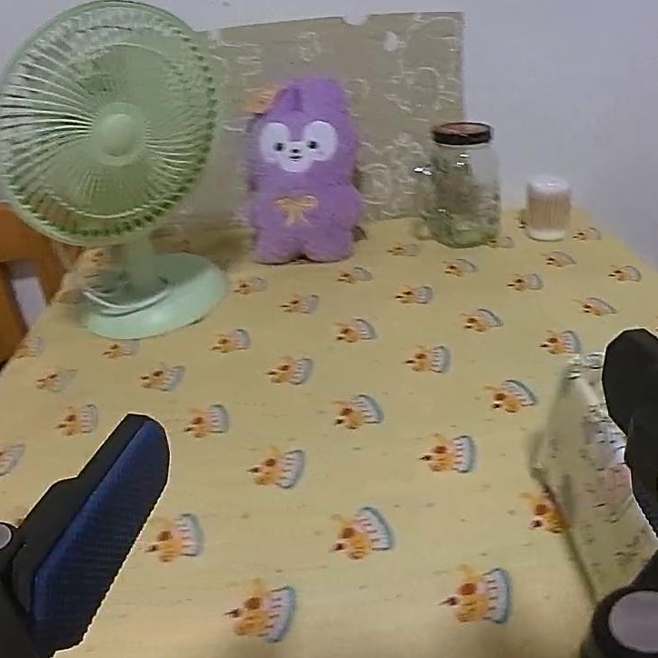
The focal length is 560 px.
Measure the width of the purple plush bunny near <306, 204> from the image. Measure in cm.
About 12.8 centimeters.

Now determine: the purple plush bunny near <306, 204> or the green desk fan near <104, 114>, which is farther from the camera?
It's the purple plush bunny.

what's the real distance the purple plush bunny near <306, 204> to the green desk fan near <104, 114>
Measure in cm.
They're about 28.0 centimeters apart.

